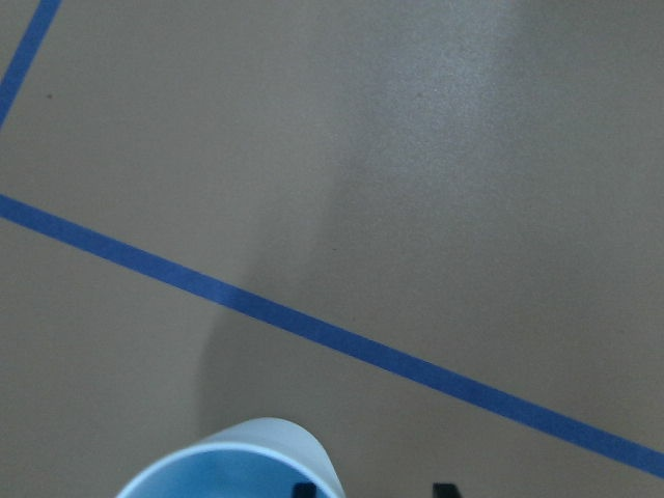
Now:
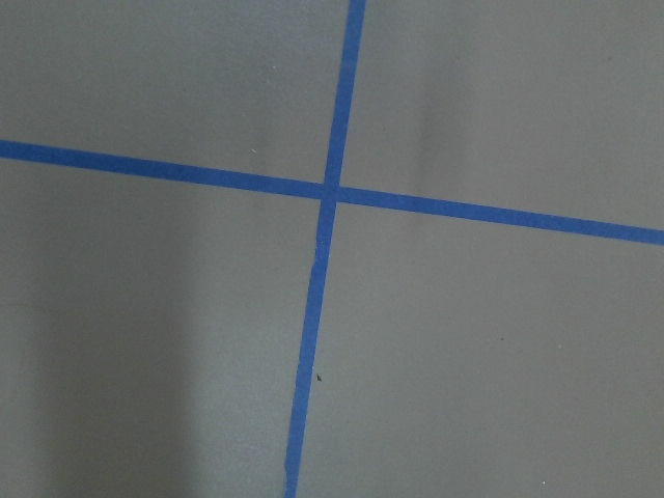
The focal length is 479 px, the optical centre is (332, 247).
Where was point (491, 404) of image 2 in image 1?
out of view
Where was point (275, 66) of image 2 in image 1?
out of view
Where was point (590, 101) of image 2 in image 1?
out of view
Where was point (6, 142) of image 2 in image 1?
[392, 352]
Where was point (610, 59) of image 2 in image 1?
out of view
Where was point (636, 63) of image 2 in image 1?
out of view
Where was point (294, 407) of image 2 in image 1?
out of view
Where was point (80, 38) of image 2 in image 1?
[514, 246]
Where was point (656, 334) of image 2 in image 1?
out of view
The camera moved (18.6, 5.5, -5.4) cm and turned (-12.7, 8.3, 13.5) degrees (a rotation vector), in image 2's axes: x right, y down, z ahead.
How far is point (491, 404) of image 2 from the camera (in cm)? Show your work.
Match in image 1: out of view, so can't triangulate
Estimated depth ≈ 33.1 cm
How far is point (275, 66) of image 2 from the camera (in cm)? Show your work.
Match in image 1: out of view, so can't triangulate
Estimated depth ≈ 28.8 cm
